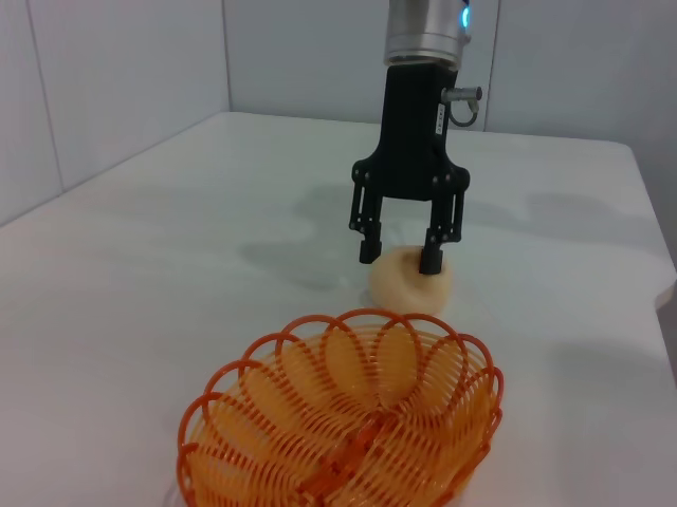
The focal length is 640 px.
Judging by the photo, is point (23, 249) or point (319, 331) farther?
point (23, 249)

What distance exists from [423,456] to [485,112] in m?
0.650

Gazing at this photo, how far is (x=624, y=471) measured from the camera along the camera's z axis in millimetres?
340

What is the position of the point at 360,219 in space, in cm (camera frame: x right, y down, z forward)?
(2.1, -2.7, 47.2)

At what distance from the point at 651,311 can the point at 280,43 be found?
0.633 m

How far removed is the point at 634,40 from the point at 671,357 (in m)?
0.461

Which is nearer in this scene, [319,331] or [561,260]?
[319,331]

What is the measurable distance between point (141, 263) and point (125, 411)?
18.8 centimetres

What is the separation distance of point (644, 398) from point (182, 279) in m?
0.339

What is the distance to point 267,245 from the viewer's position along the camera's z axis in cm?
57.3

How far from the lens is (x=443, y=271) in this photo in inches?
18.10

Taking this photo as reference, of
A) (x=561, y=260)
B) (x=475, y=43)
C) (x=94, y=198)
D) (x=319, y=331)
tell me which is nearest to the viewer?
(x=319, y=331)

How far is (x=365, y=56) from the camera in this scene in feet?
2.926

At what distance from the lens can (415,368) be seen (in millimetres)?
390

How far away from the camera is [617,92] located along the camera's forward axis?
2.709ft

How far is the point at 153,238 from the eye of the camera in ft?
1.911

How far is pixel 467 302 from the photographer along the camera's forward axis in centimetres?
49.0

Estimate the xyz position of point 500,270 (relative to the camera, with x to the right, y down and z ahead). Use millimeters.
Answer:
(141, 12, 536)

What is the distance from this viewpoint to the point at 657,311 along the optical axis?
1.662 ft

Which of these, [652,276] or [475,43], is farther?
[475,43]

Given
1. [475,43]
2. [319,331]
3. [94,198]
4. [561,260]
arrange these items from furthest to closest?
[475,43] > [94,198] > [561,260] > [319,331]

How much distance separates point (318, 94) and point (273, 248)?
43.5 centimetres

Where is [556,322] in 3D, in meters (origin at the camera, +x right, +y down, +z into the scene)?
(0.162, 0.048, 0.467)
